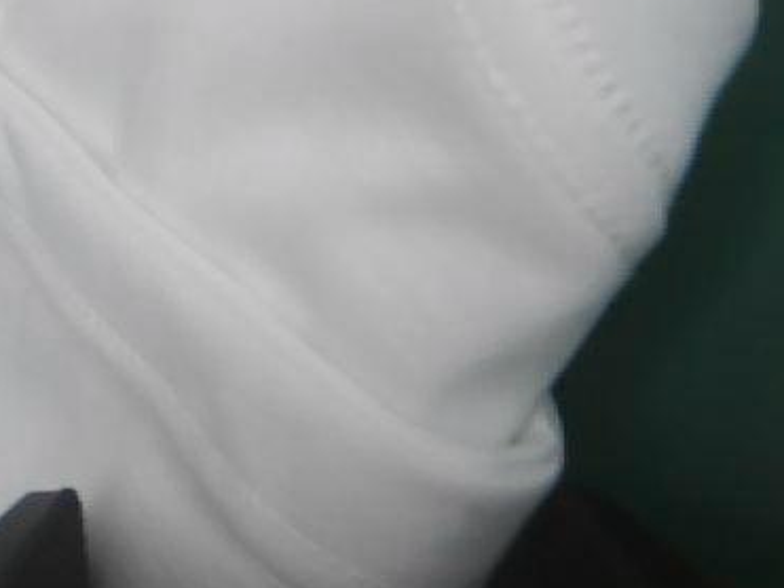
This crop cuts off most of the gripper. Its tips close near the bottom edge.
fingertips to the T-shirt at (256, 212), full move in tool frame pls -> 0.005 m to the left / 0.041 m up / 0.006 m forward
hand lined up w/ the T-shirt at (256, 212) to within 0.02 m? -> no
